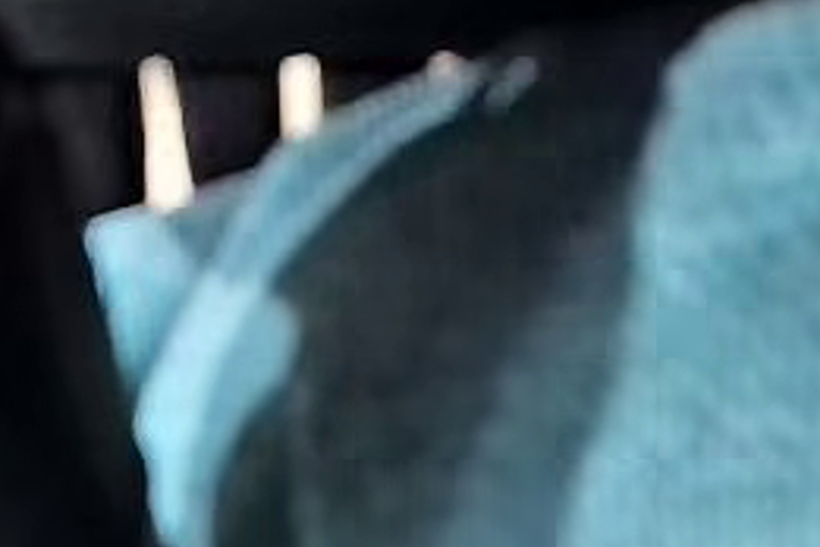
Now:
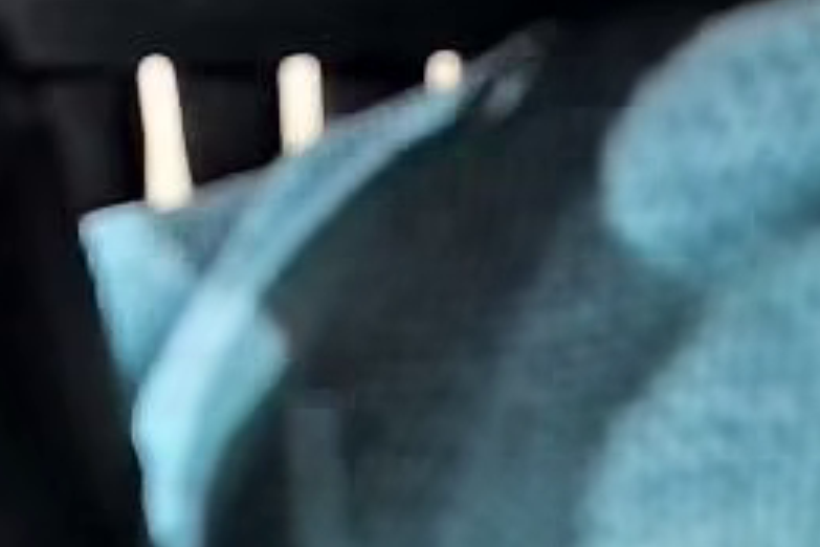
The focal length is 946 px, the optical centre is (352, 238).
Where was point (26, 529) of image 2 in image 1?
on the gripper
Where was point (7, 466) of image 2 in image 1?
on the gripper
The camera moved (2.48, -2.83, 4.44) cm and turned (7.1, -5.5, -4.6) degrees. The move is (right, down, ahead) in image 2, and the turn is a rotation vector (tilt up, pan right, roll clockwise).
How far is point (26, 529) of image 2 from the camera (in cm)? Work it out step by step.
Match in image 1: it moves with the camera, so can't triangulate
Depth by eye ≈ 6.4 cm
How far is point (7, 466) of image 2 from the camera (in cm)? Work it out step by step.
Match in image 1: it moves with the camera, so can't triangulate
Depth by eye ≈ 6.2 cm
